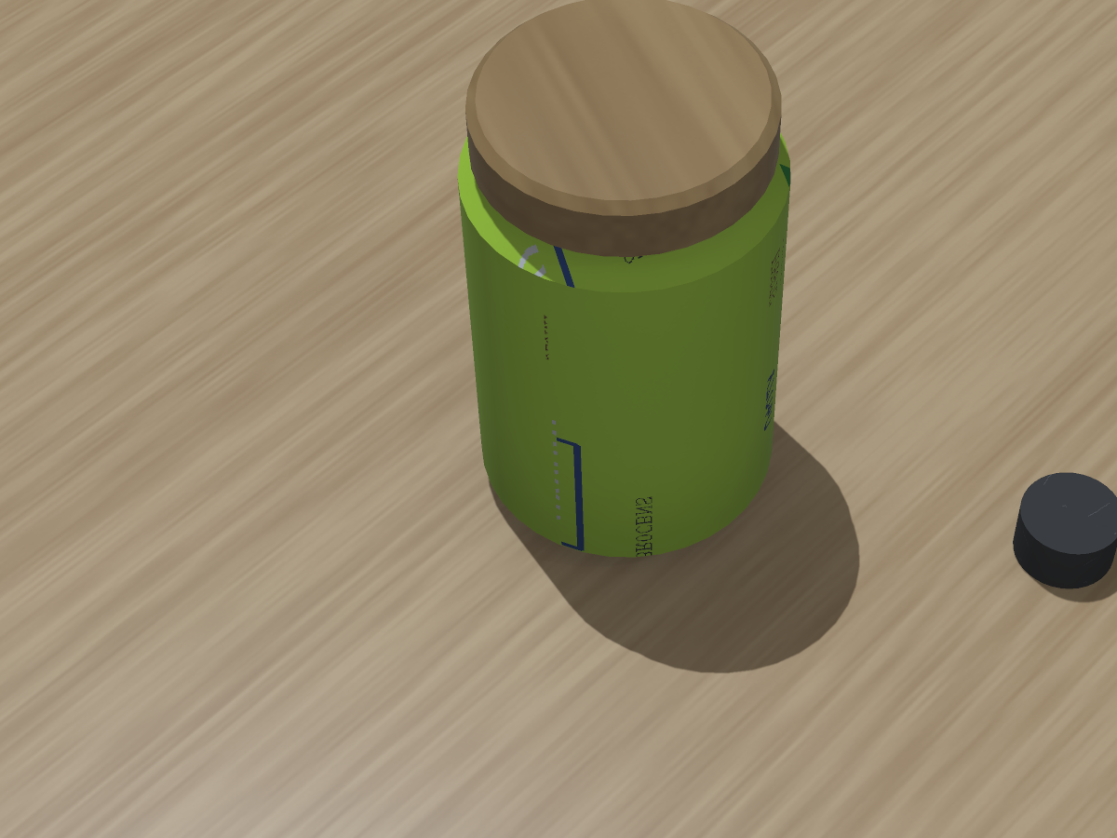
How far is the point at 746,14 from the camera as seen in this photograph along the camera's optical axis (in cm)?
61.7

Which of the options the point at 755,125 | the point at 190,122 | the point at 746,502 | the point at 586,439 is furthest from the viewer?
the point at 190,122

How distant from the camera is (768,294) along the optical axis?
0.456m

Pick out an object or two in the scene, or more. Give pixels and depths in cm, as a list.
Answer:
- jar [625,271]: 43.1 cm

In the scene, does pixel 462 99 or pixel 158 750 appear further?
pixel 462 99

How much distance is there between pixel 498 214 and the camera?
1.443ft

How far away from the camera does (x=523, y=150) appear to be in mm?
428

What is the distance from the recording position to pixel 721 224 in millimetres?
430

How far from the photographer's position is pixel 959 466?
0.519 meters

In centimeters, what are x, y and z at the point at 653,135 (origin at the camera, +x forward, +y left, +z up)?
(42.9, -1.8, 5.3)

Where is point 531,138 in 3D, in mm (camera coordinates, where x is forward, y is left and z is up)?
(430, 5, 53)

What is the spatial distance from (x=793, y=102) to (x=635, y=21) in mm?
153

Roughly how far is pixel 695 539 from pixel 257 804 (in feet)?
0.361

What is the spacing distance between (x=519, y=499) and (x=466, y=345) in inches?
2.37

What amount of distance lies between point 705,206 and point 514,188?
0.117ft

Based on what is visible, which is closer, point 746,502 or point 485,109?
point 485,109

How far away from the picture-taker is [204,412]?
1.756ft

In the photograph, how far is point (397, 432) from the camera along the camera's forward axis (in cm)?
53.0
